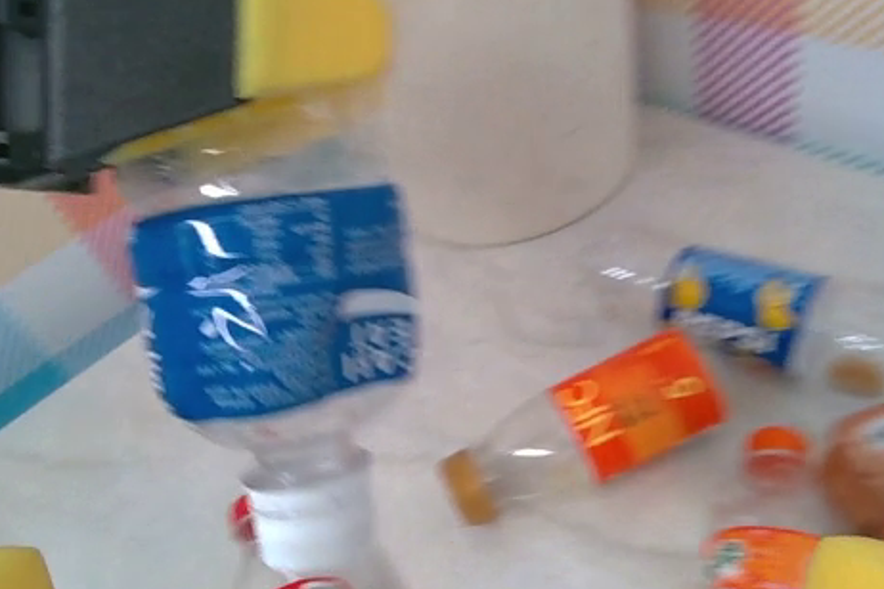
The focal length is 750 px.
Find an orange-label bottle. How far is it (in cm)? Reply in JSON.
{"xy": [645, 400], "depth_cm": 38.4}
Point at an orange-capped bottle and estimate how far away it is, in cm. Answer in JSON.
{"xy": [603, 421], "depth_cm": 38.4}
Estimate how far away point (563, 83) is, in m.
0.498
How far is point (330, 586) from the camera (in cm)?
37.1
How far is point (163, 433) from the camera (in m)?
0.555
